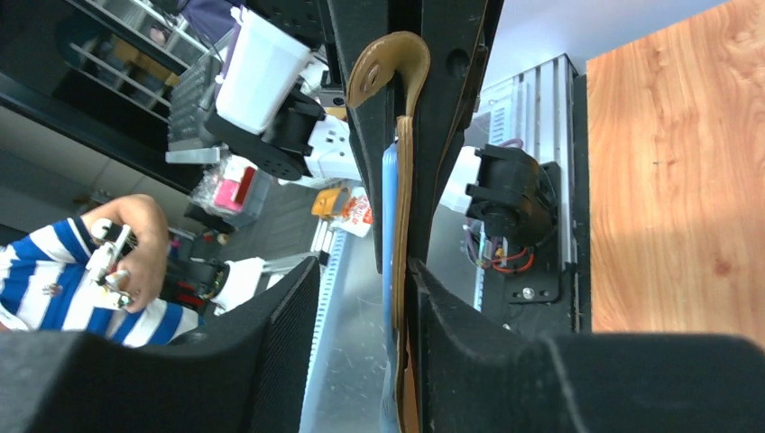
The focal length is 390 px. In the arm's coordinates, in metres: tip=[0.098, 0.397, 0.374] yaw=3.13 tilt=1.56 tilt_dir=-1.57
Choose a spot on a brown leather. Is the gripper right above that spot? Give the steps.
Brown leather: at (397, 53)
Where the gripper would land: (626, 419)
Error right in the image ≈ 0.051 m (as if seen from straight overhead; perspective puts the point's pixel left of the landing spot)
Error up in the image ≈ 0.041 m
Image right, in the arm's axes = (cos(yaw), sin(yaw)) = (cos(3.13), sin(3.13)) = (-1.000, 0.012)
Image up, in the arm's axes = (-sin(yaw), cos(yaw)) = (-0.012, -1.000)
Move = error right × image right + error up × image up = 0.051 × (-1.000, 0.012) + 0.041 × (-0.012, -1.000) = (-0.051, -0.040) m
New position = tip + move = (0.098, 0.397) + (-0.051, -0.040) = (0.047, 0.357) m
Distance to move = √((-0.051)² + (-0.040)²) = 0.065 m
Lined up (within 0.02 m)? 0.065 ≥ 0.02, so no
